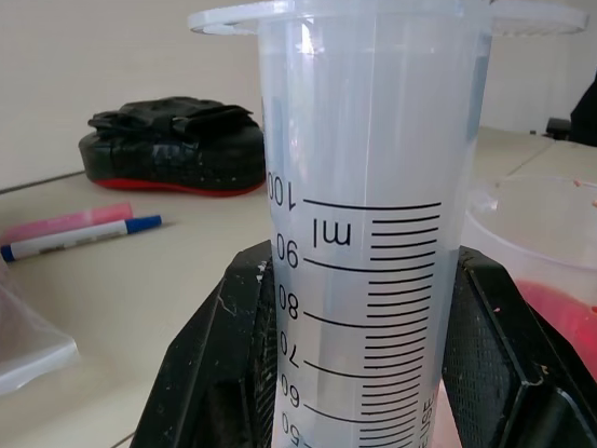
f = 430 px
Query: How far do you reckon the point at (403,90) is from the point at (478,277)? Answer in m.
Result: About 0.03 meters.
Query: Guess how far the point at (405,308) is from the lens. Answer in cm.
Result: Somewhere near 7 centimeters.
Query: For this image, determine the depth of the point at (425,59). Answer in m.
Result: Around 0.06 meters.
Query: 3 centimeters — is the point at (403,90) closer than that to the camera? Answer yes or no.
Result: no
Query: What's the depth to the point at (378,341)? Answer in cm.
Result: 7 centimeters from the camera.
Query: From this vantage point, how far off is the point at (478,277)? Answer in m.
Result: Roughly 0.07 meters.
